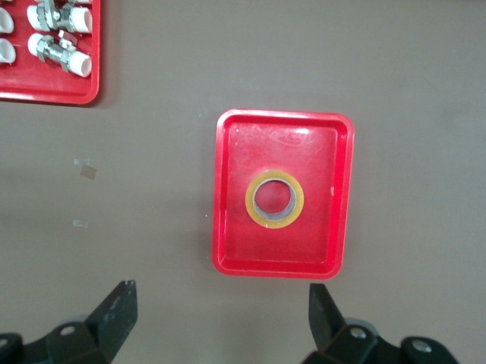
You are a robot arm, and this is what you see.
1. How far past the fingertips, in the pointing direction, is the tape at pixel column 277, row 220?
~391 millimeters
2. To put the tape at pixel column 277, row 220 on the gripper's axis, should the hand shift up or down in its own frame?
down
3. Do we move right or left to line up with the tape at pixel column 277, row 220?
right
